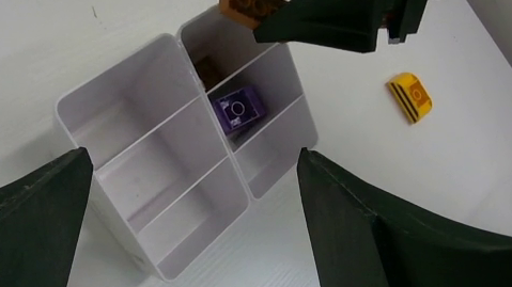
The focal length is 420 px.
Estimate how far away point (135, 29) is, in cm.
42.6
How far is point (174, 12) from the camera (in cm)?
45.0
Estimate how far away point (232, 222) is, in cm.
33.6
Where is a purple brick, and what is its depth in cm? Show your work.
Pixel: (242, 107)
Edge pixels: (231, 93), (246, 125)
Apparent size = sqrt((246 - 231)^2 + (125 - 93)^2) = 35 px
Real size: about 3.3 cm
Distance = focal length * real size / apparent size = 420 * 3.3 / 35 = 39.6 cm
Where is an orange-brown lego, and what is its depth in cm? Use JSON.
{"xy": [246, 2], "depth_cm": 28.2}
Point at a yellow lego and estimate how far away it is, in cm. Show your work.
Pixel: (413, 98)
Edge pixels: (398, 75), (423, 115)
Apparent size = sqrt((423 - 398)^2 + (115 - 75)^2) = 47 px
Real size: about 5.9 cm
Distance = focal length * real size / apparent size = 420 * 5.9 / 47 = 52.7 cm
